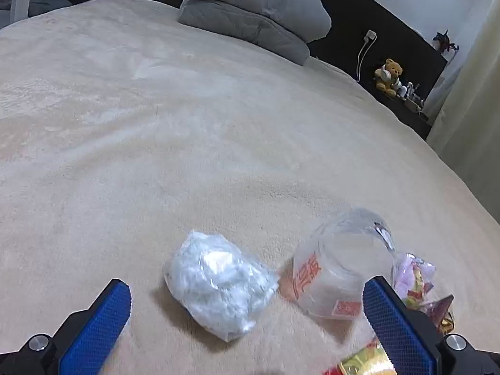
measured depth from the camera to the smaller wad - 14.2 cm
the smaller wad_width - 5.6 cm
